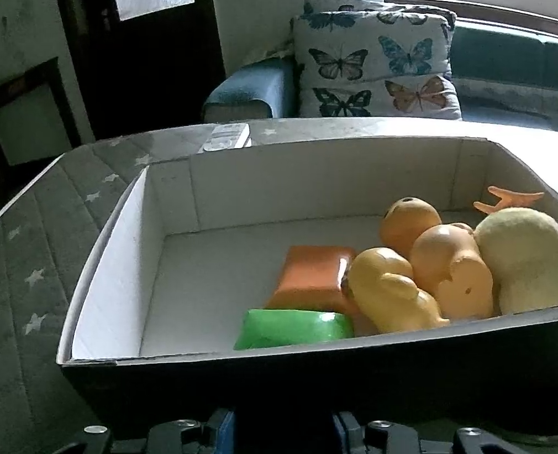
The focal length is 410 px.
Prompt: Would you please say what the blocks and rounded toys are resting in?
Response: In an open box

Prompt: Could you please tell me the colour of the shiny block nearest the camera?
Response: The shiny block nearest the camera is green.

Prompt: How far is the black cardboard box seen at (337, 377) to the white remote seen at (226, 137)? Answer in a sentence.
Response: Going straight from the black cardboard box seen at (337, 377) to the white remote seen at (226, 137) covers 38.6 centimeters.

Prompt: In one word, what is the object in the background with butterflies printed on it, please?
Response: Pillow

